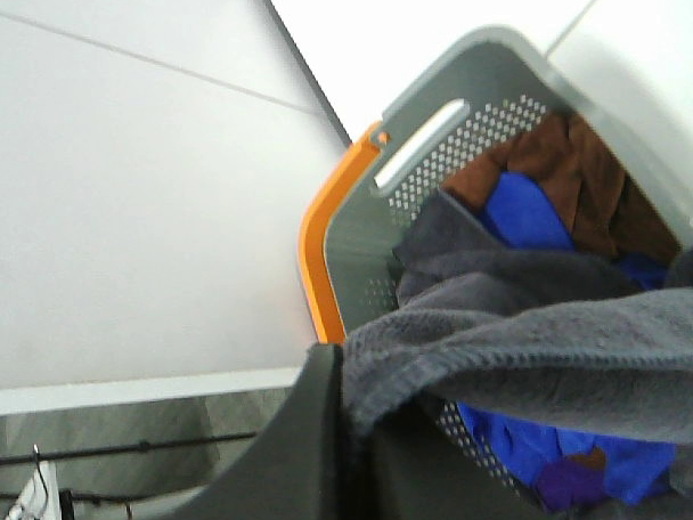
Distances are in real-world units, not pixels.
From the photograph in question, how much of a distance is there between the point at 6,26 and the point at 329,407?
646 millimetres

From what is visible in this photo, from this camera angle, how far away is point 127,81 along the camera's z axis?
62.5 cm

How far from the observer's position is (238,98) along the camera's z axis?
72.0 centimetres

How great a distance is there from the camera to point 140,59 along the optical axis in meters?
0.661

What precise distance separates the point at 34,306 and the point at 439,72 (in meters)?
0.368

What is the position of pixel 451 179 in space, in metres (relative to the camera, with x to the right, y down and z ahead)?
(0.096, -0.074, 0.512)

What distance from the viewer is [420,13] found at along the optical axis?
0.624 m

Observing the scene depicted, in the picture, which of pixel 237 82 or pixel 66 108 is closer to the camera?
pixel 66 108

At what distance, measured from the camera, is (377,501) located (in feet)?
0.234

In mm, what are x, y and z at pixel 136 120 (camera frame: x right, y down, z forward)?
(-227, -151, 603)

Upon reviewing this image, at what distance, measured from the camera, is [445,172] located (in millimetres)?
527

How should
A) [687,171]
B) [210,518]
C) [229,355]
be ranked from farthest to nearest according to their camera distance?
[229,355], [687,171], [210,518]

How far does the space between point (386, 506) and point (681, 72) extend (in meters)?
0.485

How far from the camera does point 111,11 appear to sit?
67.8 cm

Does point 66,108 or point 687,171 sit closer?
point 687,171

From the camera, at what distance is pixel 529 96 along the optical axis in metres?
0.459

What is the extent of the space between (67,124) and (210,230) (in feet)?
0.559

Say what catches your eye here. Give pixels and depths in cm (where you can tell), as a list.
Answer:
- grey perforated basket [358,232]: 54.1 cm
- towel [552,342]
